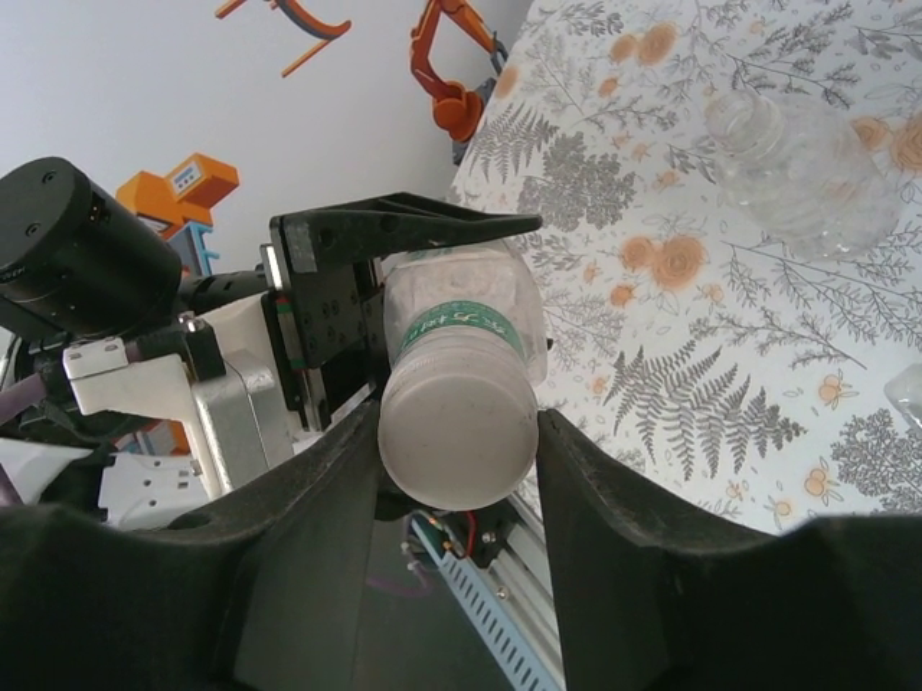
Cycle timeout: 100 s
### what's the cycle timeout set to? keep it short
100 s

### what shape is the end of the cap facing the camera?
round, like a disc

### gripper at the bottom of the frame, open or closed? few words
closed on the cap

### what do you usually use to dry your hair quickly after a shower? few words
a hair dryer

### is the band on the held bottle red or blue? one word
Green

